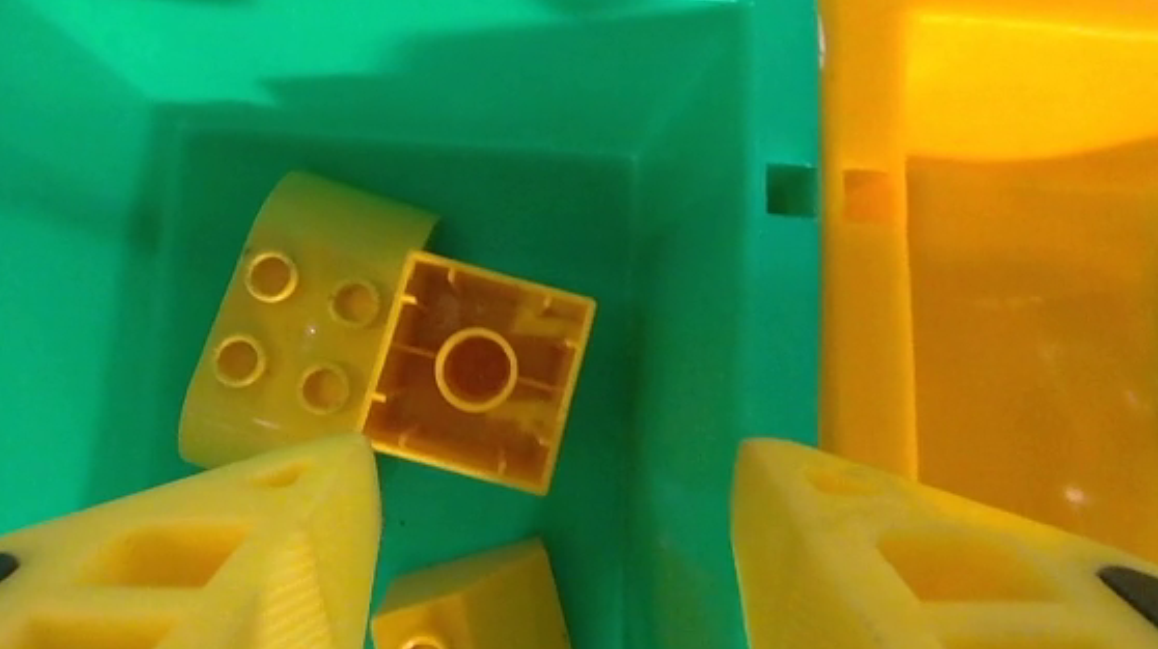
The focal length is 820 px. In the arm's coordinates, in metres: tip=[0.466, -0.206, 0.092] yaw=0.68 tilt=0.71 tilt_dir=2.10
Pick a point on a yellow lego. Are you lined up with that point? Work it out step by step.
Yellow lego: pixel (472, 643)
Where the gripper would land, going straight down: (526, 448)
Gap right in the picture ≈ -0.008 m
Gap up in the picture ≈ -0.031 m
Picture right, in the arm's axes = (cos(yaw), sin(yaw)) = (cos(0.68), sin(0.68)) = (0.778, 0.629)
Picture up, in the arm's axes = (-sin(yaw), cos(yaw)) = (-0.629, 0.778)
Move = gap right × picture right + gap up × picture up = -0.008 × (0.778, 0.629) + (-0.031) × (-0.629, 0.778) = (0.013, -0.029) m
Goal = tip + move = (0.466, -0.206) + (0.013, -0.029) = (0.479, -0.235) m
Distance to move = √(0.013² + (-0.029)²) = 0.032 m
Lined up (within 0.02 m)? 0.032 ≥ 0.02, so no
